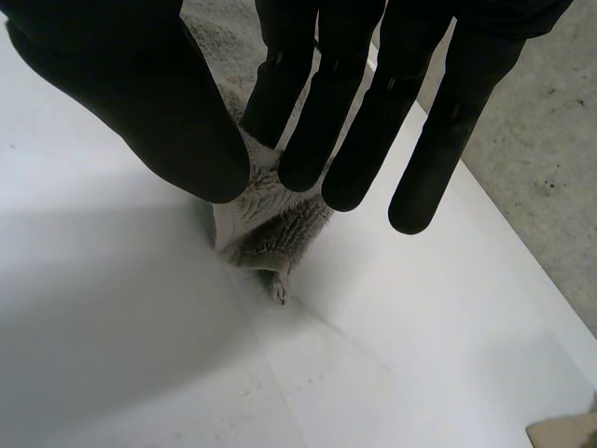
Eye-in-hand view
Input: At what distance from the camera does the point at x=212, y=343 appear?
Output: It's 146 mm away.
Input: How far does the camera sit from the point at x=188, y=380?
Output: Depth: 133 mm.
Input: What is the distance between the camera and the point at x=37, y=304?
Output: Approximately 121 mm.
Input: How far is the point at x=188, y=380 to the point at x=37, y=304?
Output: It comes to 57 mm.
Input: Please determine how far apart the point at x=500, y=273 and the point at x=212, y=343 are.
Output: approx 350 mm
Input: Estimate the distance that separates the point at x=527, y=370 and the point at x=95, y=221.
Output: Best guess: 327 mm.
